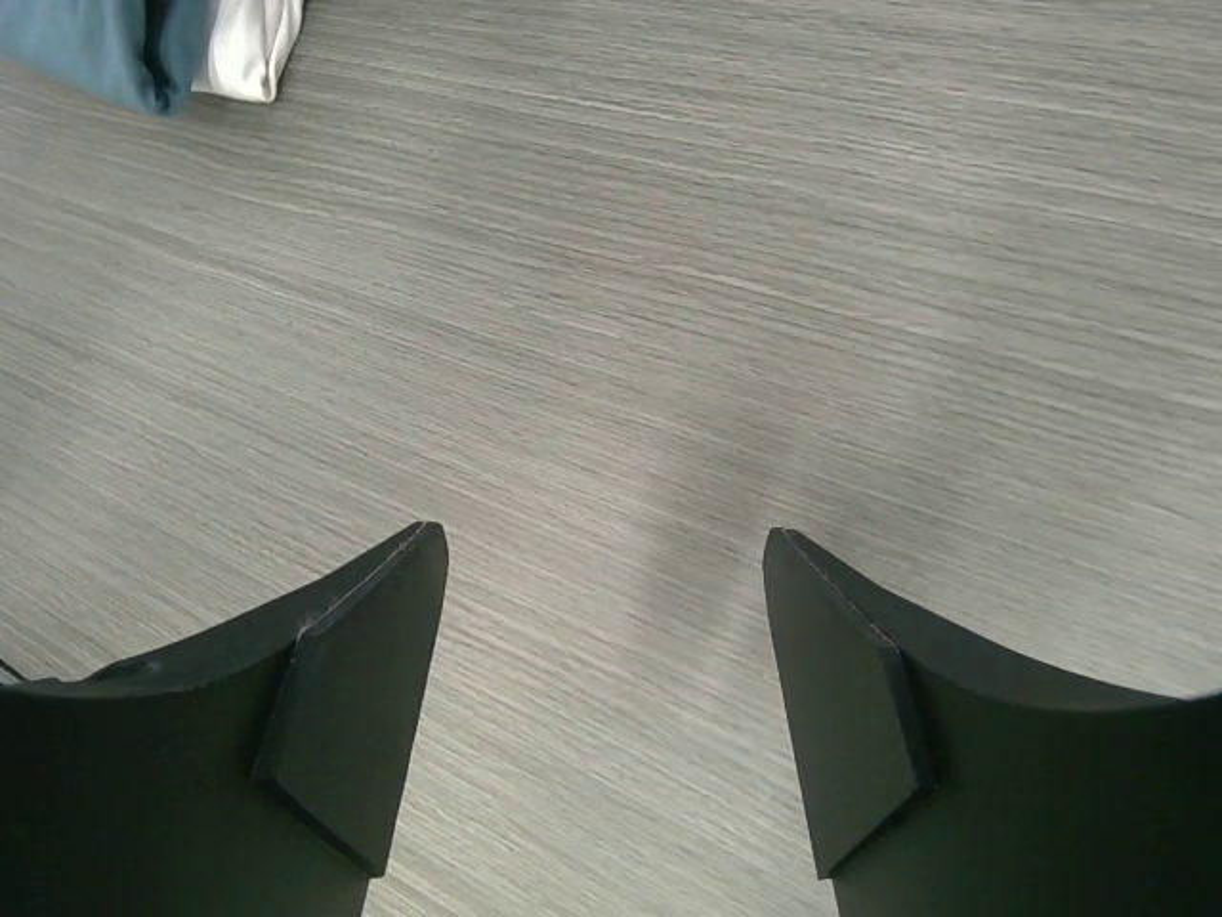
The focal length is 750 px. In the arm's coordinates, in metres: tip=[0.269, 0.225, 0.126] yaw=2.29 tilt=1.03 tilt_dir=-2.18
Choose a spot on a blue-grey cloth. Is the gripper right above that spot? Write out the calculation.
Blue-grey cloth: at (134, 52)
Going straight down, the gripper lands at: (724, 545)
Gap right in the image ≈ -0.231 m
Gap up in the image ≈ 0.199 m
Image right, in the arm's axes = (cos(yaw), sin(yaw)) = (cos(2.29), sin(2.29)) = (-0.659, 0.752)
Image up, in the arm's axes = (-sin(yaw), cos(yaw)) = (-0.752, -0.659)
Move = gap right * image right + gap up * image up = -0.231 * (-0.659, 0.752) + 0.199 * (-0.752, -0.659) = (0.003, -0.305) m
Goal = tip + move = (0.269, 0.225) + (0.003, -0.305) = (0.272, -0.080) m
Length of the move = sqrt(0.003^2 + (-0.305)^2) = 0.305 m
Lined up (within 0.02 m)? 0.305 >= 0.02, so no
